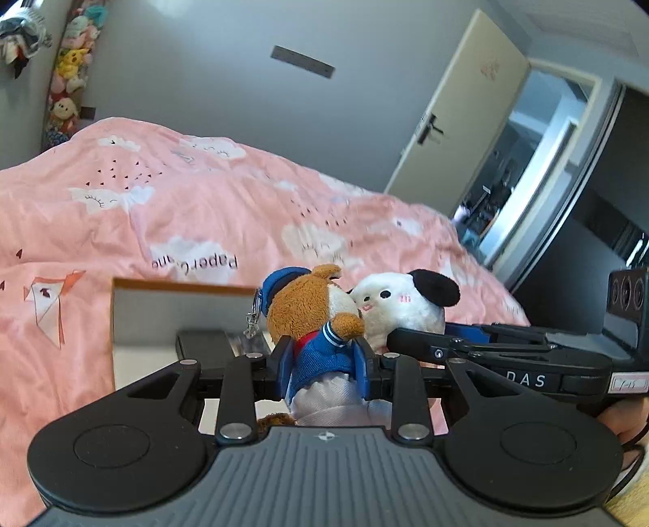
Question: What's the range from the camera to pixel [327, 86]? (in metres) Format: JSON
Answer: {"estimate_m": 1.80}

Question: What's the range from the camera to pixel [209, 236]? (in metres) Format: JSON
Answer: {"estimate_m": 0.54}

Question: What's the range from the camera to pixel [503, 148]? (in metres) Format: JSON
Answer: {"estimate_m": 3.87}

Question: What's the range from the camera to pixel [229, 69]? (in metres) Format: JSON
Answer: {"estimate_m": 1.57}

